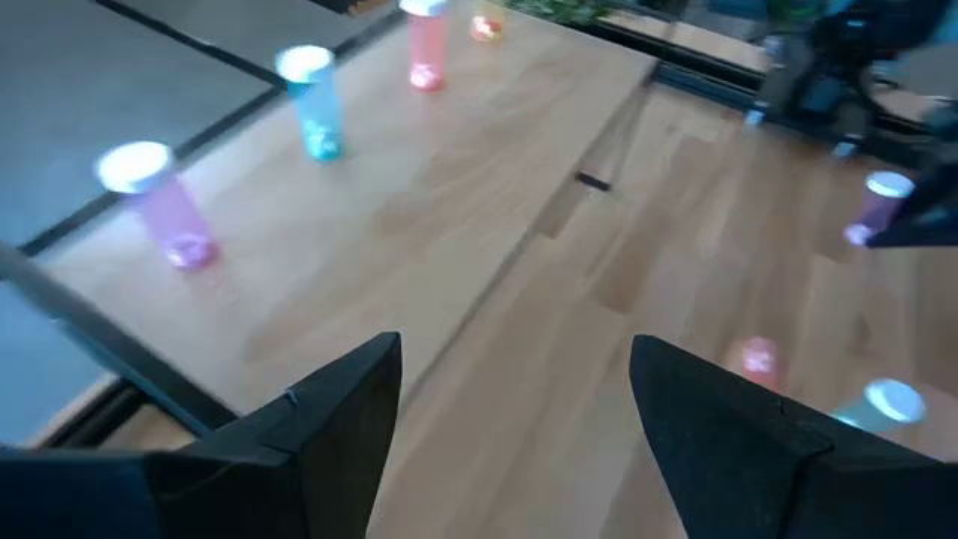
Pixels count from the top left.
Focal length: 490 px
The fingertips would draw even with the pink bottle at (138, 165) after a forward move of eleven centimetres.
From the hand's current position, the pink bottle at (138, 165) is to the left.
